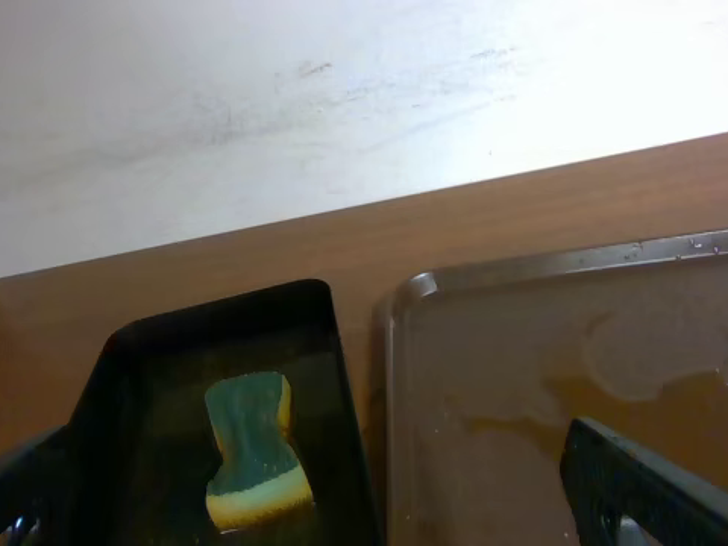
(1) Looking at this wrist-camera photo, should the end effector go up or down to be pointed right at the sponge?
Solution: down
